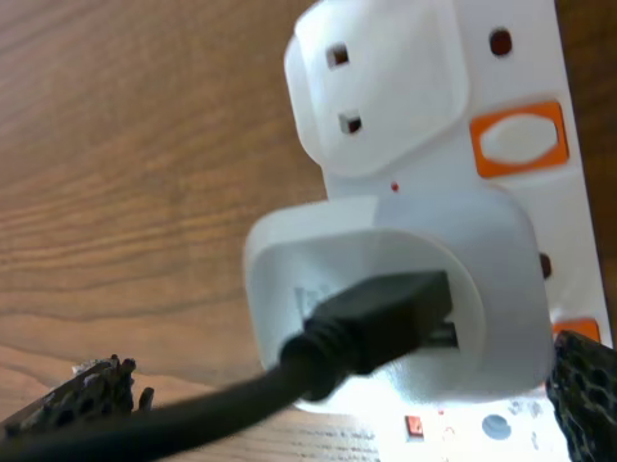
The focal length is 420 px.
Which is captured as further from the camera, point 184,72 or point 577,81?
point 184,72

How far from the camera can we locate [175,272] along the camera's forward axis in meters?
0.191

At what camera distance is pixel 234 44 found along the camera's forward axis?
16.0cm

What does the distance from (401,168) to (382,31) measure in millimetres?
35

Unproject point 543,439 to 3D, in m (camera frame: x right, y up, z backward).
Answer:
(0.059, -0.053, -0.103)

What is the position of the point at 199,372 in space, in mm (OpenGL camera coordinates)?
(-50, -65, -193)

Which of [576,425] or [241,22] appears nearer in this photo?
[576,425]

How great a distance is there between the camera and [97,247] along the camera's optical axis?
215 mm

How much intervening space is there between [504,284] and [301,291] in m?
0.041

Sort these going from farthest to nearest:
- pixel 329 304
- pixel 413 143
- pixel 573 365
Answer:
pixel 413 143
pixel 573 365
pixel 329 304

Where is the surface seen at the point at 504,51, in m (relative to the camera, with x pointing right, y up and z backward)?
(0.046, 0.042, -0.096)

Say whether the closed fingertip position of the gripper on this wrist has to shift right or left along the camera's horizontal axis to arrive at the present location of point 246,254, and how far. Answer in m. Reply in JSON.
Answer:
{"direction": "left", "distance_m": 0.018}

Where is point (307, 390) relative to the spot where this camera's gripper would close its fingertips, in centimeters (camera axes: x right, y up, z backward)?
(-0.3, 1.7, 4.9)

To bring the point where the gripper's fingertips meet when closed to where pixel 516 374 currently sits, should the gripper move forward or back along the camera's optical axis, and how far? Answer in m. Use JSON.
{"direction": "back", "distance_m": 0.019}

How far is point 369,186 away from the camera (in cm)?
11.3

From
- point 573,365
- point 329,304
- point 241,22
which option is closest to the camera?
point 329,304

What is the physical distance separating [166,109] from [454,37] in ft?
0.416

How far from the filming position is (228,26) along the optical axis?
16.0 cm

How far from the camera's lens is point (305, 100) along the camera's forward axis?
0.115 metres

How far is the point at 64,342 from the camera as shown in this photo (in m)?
0.240

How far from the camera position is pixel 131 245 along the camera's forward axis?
20.3 cm

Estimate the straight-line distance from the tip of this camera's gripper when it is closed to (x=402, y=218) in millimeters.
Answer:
42

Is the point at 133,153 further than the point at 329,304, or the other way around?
the point at 133,153

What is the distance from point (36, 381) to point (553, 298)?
28.8 centimetres

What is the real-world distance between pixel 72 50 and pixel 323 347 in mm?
217

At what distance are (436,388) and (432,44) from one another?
7.8 cm

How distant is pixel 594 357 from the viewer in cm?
7.7
